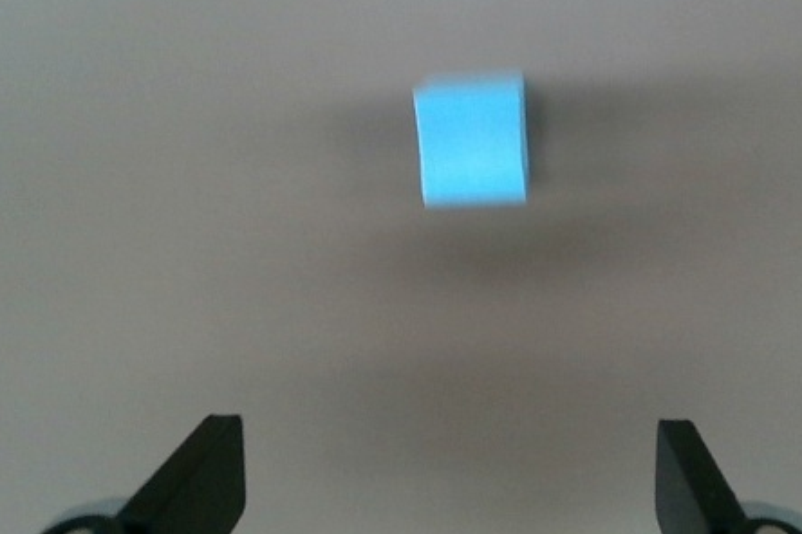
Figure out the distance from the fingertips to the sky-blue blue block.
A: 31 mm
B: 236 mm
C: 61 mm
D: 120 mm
B
